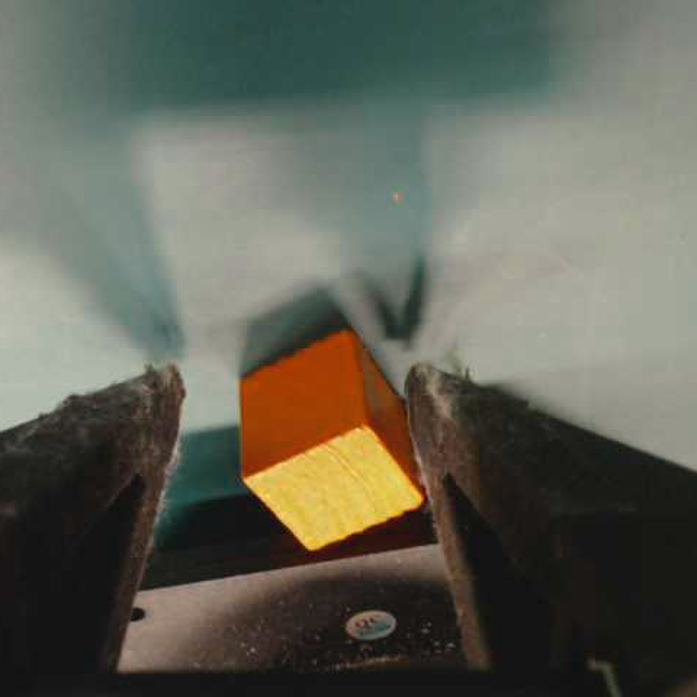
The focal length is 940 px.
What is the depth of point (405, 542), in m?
0.189
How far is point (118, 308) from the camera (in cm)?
17.7
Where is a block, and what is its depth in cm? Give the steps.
Pixel: (327, 456)
Opposite edges: (285, 358), (362, 528)
Size in pixels = sqrt((362 - 285)^2 + (528 - 358)^2) = 187 px
True size: about 3.7 cm
Distance from the camera = focal length * true size / size in pixels = 940 * 3.7 / 187 = 18.6 cm
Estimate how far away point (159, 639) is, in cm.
18.7
